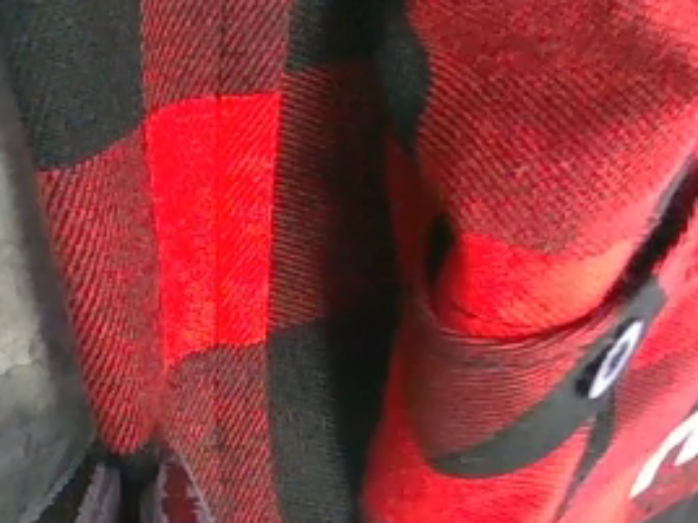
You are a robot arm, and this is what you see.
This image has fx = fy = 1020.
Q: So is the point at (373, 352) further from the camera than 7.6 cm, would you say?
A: Yes
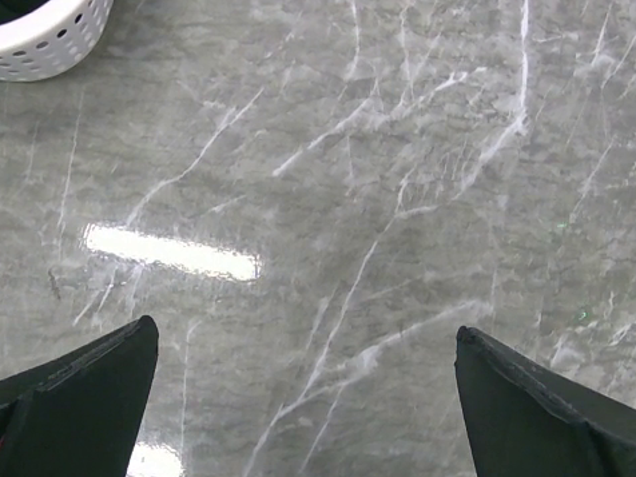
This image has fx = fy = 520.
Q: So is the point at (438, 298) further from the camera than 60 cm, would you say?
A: No
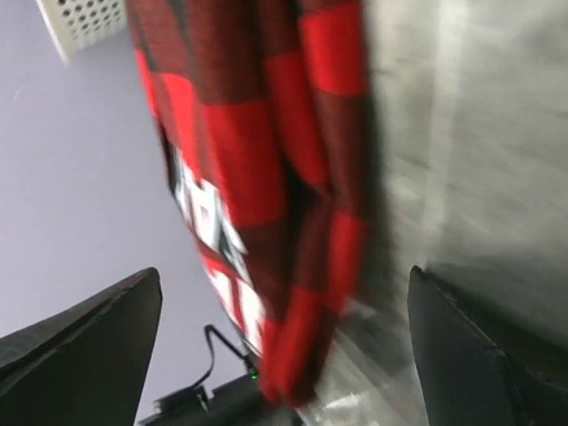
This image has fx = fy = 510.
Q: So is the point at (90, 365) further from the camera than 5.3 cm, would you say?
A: Yes
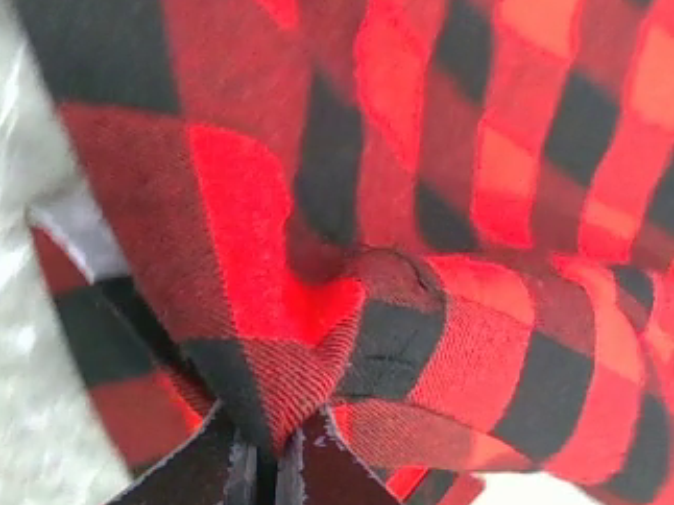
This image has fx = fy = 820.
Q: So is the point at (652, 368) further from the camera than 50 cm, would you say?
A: No
